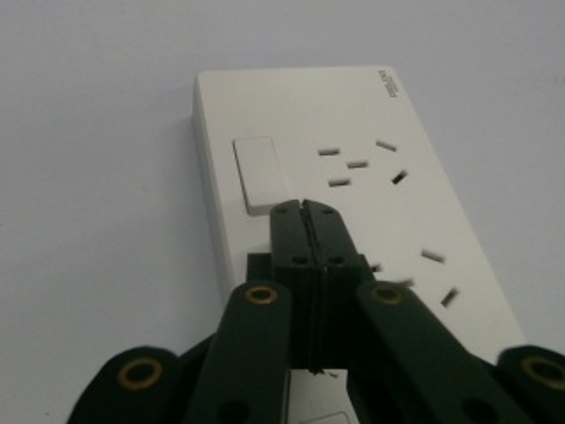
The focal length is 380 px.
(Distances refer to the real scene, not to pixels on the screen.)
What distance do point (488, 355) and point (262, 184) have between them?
0.267 ft

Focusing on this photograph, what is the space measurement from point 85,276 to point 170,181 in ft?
0.152

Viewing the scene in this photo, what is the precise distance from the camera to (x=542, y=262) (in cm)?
16.5

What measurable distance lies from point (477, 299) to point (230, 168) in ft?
0.291

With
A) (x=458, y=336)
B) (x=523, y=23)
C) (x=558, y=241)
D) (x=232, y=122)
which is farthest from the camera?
(x=523, y=23)

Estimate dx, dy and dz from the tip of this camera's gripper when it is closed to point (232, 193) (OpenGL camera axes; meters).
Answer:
(-0.020, 0.012, -0.010)

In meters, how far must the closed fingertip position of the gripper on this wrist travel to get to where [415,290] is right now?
0.041

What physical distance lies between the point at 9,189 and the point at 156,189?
5.1 cm

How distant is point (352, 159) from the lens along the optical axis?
0.138m

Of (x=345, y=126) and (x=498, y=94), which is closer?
(x=345, y=126)

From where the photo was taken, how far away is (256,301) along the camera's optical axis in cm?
6.9

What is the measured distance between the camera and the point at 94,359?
0.113 metres

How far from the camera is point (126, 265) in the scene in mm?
128

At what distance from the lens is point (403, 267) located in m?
0.122

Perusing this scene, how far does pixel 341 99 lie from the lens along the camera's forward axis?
0.151m

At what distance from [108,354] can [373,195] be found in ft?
0.327

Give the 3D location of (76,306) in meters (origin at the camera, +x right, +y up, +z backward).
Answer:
(-0.066, -0.030, -0.119)

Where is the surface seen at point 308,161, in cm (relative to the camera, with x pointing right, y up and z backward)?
(0.9, 1.8, -13.4)

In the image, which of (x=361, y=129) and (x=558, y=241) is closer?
(x=361, y=129)

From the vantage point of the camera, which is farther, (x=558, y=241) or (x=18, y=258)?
(x=558, y=241)

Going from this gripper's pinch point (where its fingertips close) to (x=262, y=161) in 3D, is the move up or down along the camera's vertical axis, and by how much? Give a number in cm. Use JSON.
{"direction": "up", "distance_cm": 2.3}

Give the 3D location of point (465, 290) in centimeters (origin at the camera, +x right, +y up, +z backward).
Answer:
(5.7, -2.5, -12.3)

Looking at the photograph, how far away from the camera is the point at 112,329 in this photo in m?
0.118

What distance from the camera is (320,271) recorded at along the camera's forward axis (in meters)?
0.076

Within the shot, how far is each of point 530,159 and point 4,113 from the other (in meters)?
0.236

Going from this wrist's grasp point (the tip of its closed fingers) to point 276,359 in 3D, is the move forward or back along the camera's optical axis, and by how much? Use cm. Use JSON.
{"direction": "back", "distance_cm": 5.7}

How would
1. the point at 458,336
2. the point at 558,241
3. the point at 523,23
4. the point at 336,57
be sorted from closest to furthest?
the point at 458,336 < the point at 558,241 < the point at 336,57 < the point at 523,23
